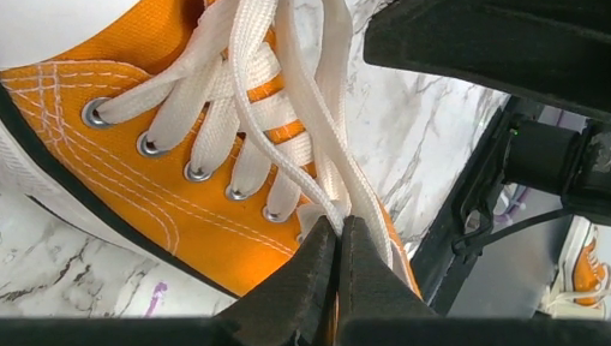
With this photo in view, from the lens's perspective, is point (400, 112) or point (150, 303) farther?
point (400, 112)

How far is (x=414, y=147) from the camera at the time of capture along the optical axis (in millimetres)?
352

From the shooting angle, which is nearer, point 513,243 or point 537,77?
point 537,77

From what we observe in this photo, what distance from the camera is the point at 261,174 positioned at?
16.5 centimetres

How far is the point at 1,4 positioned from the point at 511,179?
44.1 centimetres

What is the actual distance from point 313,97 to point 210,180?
4.1 centimetres

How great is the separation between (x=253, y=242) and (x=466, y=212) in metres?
0.301

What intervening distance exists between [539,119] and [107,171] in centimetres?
50.6

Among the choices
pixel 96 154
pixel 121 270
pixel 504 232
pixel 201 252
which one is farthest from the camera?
pixel 504 232

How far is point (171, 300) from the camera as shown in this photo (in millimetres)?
223

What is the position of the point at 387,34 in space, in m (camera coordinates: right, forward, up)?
(0.024, 0.146, 0.040)

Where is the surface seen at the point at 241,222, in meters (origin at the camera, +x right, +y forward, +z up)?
(-0.021, 0.179, -0.017)

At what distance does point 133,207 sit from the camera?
156mm

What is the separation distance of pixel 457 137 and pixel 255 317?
0.353 metres

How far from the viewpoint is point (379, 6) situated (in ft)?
0.905

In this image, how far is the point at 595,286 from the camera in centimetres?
85.6

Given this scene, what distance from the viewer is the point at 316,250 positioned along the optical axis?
11.4 cm

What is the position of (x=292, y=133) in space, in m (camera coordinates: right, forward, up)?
(-0.004, 0.162, 0.012)

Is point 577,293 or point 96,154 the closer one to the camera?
point 96,154

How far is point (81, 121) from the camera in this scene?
0.436ft

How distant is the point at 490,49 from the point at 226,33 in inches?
2.91

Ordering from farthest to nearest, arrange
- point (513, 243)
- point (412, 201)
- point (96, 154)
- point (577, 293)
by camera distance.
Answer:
point (577, 293) → point (513, 243) → point (412, 201) → point (96, 154)

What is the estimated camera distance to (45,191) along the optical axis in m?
0.147
